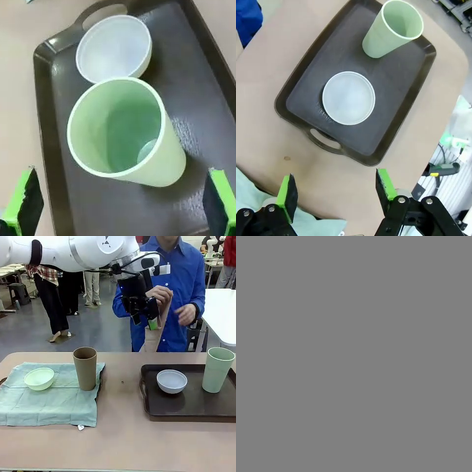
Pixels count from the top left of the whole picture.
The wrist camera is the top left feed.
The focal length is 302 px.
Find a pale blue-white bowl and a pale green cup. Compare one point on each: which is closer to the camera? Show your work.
Pale blue-white bowl: pixel (115, 50), depth ≈ 46.8 cm
Pale green cup: pixel (124, 133), depth ≈ 34.4 cm
Depths: 34.4 < 46.8
Answer: pale green cup
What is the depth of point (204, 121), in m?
0.38
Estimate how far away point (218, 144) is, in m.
0.36
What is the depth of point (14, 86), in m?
0.55
